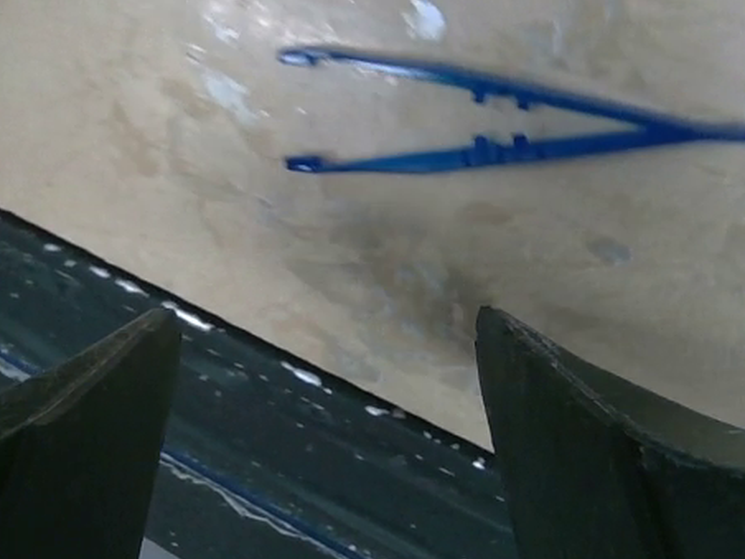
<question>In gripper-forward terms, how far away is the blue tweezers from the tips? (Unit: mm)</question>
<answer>28mm</answer>
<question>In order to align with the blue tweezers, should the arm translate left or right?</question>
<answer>Right</answer>
